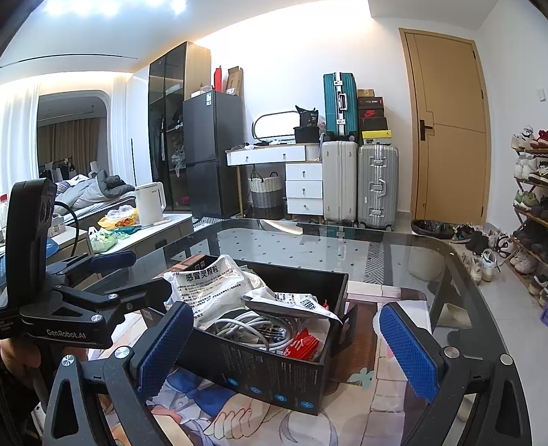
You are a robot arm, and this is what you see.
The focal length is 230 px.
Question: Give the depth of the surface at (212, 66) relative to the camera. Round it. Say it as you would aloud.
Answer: two hundred thirty-seven centimetres

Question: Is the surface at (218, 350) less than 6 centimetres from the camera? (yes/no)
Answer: no

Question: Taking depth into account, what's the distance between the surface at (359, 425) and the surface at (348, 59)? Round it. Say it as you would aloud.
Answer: two hundred forty-nine centimetres

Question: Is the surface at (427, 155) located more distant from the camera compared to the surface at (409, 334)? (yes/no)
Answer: yes

